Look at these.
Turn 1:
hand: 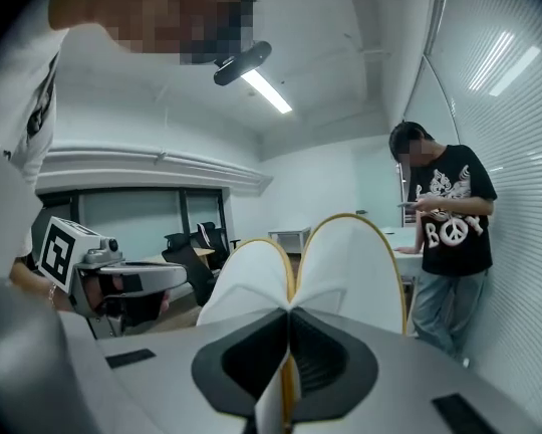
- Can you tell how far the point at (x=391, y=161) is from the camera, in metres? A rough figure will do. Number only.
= 2.2
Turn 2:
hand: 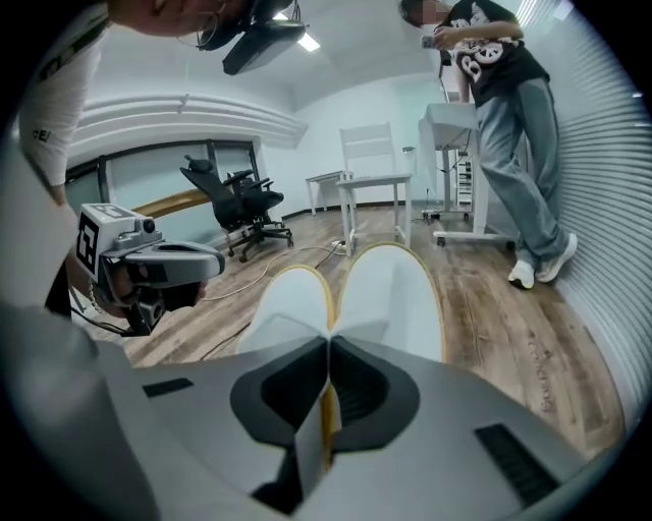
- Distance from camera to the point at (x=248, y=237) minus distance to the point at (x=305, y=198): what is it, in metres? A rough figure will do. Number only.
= -2.3
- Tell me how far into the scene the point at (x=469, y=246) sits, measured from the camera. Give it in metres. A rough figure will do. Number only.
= 0.7
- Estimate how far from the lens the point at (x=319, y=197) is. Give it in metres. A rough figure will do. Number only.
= 3.4
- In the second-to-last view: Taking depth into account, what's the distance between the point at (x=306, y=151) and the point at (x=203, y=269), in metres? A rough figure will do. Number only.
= 3.0
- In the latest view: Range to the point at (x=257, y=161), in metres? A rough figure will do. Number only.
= 2.6
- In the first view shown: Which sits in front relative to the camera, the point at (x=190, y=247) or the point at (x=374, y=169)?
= point at (x=190, y=247)
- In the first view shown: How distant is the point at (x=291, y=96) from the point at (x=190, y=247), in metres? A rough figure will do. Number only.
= 3.1
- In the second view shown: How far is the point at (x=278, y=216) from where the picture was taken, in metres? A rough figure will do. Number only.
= 3.0
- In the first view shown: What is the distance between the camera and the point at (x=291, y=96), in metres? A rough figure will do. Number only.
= 2.6
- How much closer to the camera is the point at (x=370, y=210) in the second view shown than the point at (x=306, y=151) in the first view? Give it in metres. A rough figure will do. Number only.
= 0.7
